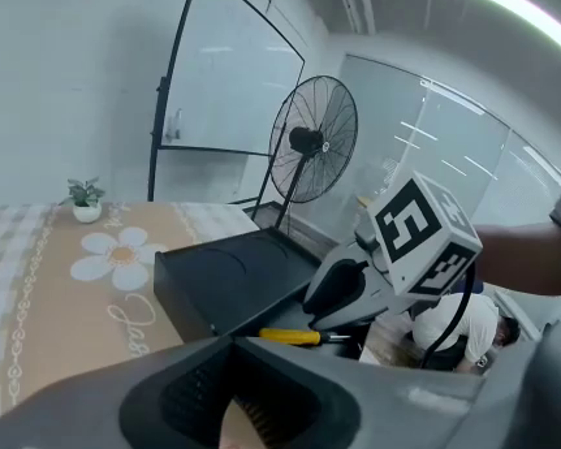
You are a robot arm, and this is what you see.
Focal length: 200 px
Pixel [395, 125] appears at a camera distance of 214 cm.
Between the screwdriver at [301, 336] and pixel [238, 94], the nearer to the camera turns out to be the screwdriver at [301, 336].
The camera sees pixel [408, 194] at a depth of 16 cm.
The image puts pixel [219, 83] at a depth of 89 cm.
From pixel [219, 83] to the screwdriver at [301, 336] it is 116 cm.
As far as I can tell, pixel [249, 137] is 133 cm from the camera.
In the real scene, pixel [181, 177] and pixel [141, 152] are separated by 39 cm, point to point.
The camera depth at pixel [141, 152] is 93 cm.
